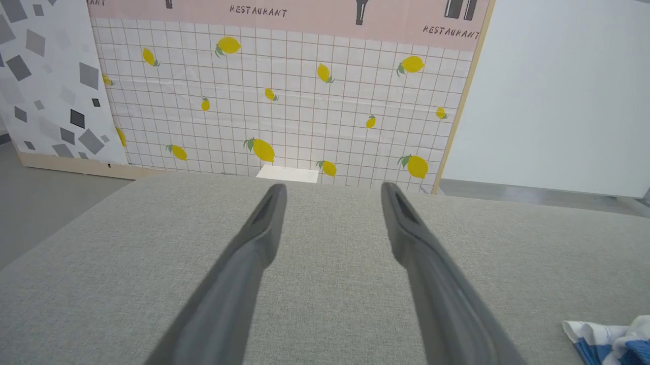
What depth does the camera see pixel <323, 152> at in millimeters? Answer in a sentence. The distance from the camera to pixel <323, 152> is 925 millimeters.
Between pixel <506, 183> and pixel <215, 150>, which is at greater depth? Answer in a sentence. Of pixel <506, 183> and pixel <215, 150>, the one farther from the camera is pixel <506, 183>.
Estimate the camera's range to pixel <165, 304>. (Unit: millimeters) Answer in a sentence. Pixel <165, 304> is at a depth of 218 millimeters.
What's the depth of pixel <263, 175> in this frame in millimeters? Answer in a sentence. Seen from the camera, pixel <263, 175> lies at a depth of 894 millimeters.
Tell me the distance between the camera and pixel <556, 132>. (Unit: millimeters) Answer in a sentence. As far as I can tell, pixel <556, 132> is 1007 millimeters from the camera.
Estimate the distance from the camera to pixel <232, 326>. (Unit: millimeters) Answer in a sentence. Along the camera's viewing axis, pixel <232, 326> is 60 millimeters out.
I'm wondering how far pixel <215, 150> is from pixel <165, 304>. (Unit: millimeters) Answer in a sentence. The estimated distance from pixel <215, 150> to pixel <165, 304> is 805 millimeters.
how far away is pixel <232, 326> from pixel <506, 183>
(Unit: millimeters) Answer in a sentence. The segment joining pixel <506, 183> and pixel <232, 326> has a length of 1375 millimeters.
